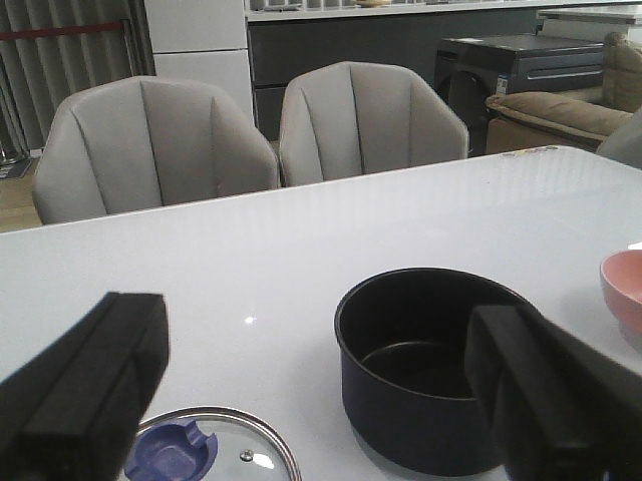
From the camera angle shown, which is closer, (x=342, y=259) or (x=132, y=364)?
(x=132, y=364)

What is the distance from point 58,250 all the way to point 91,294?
14.3 cm

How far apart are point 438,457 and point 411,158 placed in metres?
0.907

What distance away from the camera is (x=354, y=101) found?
1.190 meters

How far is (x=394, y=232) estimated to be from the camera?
2.409ft

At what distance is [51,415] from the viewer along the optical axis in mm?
74

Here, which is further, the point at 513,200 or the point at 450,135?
the point at 450,135

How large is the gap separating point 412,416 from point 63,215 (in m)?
0.794

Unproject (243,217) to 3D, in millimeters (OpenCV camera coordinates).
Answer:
(-126, -4, 793)

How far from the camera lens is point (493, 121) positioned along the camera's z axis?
1729 millimetres

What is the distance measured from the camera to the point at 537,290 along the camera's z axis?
590 millimetres

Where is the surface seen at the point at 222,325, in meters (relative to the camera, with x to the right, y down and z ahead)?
(-0.110, 0.116, 0.549)

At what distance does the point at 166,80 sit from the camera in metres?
1.067

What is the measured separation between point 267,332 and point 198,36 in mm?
2326

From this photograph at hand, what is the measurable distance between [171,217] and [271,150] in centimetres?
31.9

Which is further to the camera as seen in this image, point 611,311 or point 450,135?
point 450,135

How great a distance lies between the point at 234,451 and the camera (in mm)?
403

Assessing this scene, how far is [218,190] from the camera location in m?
1.081

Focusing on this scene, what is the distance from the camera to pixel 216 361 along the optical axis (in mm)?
497

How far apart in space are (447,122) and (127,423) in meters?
1.139

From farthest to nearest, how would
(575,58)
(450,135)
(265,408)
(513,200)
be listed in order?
(575,58), (450,135), (513,200), (265,408)

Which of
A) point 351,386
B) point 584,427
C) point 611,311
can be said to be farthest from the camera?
point 611,311

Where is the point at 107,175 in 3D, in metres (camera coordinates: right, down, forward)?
(-0.430, -0.089, 1.001)
